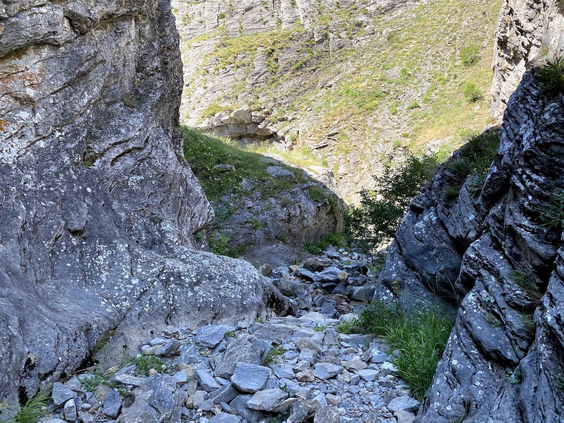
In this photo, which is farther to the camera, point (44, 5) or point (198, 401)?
point (44, 5)

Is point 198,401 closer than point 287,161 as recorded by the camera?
Yes

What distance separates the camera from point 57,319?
15.1 feet

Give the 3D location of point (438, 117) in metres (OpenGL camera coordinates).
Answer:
(9.50, 5.68, -24.39)

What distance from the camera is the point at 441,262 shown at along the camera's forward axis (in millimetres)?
6633

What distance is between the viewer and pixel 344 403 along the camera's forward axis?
4125 millimetres

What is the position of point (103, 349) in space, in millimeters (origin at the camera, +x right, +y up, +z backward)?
(-2169, -1673, -4875)

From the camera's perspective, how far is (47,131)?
6.24 m

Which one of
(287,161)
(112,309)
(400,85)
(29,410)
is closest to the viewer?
(29,410)

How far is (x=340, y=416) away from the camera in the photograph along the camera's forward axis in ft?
12.6

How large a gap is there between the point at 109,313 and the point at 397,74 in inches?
1109

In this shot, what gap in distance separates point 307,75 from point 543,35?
2497cm

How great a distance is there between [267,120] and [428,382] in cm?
2551

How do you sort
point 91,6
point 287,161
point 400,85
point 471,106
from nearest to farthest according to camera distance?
point 91,6, point 287,161, point 471,106, point 400,85

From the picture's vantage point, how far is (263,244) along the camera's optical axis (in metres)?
14.2

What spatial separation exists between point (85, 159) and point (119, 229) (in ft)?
4.45

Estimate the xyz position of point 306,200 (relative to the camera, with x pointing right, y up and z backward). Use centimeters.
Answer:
(102, 46, -1656)

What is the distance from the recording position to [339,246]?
1680 centimetres

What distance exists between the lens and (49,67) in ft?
20.8

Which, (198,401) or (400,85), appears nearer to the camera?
(198,401)

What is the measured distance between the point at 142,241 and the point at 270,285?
8.35 feet

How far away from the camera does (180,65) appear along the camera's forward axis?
10.9m

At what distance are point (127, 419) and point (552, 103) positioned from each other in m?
5.97
